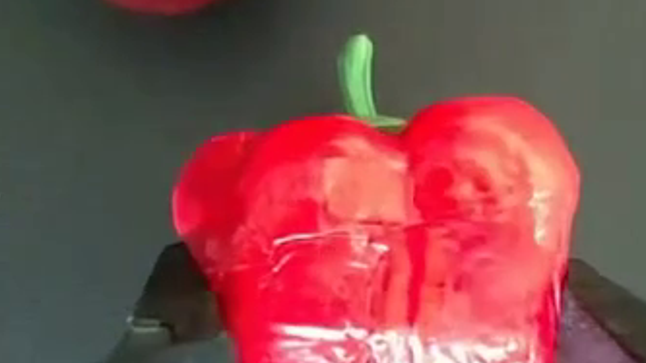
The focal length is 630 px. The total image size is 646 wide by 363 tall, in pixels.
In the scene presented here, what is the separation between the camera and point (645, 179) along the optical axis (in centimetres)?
15.3

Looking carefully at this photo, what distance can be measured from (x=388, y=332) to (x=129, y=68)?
0.09 metres

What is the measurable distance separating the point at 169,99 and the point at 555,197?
0.304ft

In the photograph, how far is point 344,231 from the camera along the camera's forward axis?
0.301 ft

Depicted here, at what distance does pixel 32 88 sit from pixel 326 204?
0.09 m

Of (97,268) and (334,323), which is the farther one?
(97,268)

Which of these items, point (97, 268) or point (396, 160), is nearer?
point (396, 160)

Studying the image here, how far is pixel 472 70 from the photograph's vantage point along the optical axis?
15.4 cm

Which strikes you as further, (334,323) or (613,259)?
(613,259)

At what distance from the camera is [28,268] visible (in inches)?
5.75

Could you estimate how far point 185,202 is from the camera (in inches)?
4.04

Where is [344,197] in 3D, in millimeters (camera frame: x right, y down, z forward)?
(3, 2, 93)

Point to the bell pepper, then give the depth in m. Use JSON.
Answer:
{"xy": [381, 297], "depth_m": 0.090}

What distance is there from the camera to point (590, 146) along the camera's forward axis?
0.504 ft

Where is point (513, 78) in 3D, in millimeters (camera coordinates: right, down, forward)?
(48, -26, 154)

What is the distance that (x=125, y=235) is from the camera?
0.484 ft

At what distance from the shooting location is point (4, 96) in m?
0.15

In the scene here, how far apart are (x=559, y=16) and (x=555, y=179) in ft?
0.25
